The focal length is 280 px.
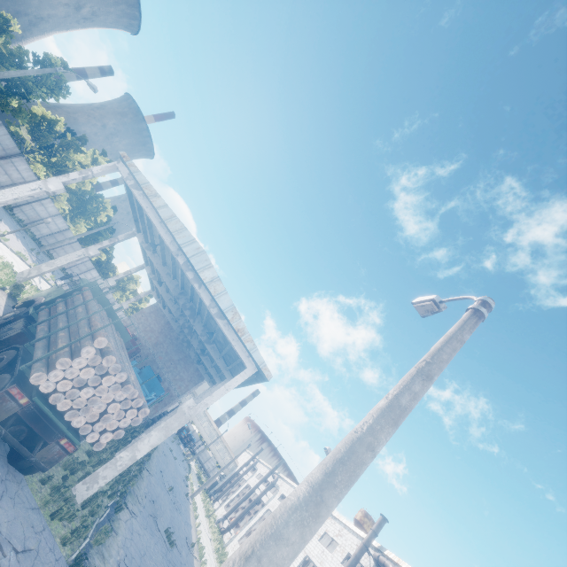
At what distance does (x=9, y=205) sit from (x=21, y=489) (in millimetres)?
31047

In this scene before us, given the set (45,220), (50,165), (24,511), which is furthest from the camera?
(50,165)

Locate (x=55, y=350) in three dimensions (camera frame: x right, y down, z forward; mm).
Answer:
(-6111, 1792, 7594)

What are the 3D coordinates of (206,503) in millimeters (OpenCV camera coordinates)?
(-11226, 32252, 41531)

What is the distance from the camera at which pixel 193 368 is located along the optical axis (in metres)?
32.0

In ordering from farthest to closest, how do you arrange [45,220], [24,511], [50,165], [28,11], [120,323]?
[28,11], [50,165], [45,220], [120,323], [24,511]

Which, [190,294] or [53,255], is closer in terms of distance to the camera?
[190,294]

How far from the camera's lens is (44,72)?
2019 cm

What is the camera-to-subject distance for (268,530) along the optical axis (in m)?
2.52

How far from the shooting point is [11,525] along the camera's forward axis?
675cm

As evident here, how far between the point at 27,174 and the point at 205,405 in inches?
1152

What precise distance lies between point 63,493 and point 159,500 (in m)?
14.0

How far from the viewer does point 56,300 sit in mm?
11367

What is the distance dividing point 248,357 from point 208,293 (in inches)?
149

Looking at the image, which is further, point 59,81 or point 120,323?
point 59,81

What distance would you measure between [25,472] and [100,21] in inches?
4272

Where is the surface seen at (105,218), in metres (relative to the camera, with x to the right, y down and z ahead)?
(-26.30, -9.64, 41.97)

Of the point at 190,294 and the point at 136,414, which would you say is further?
the point at 190,294

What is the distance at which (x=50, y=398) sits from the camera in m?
7.30

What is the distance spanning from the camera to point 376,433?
310 cm

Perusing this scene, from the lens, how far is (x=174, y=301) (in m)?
25.7

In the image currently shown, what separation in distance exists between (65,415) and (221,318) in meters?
7.29
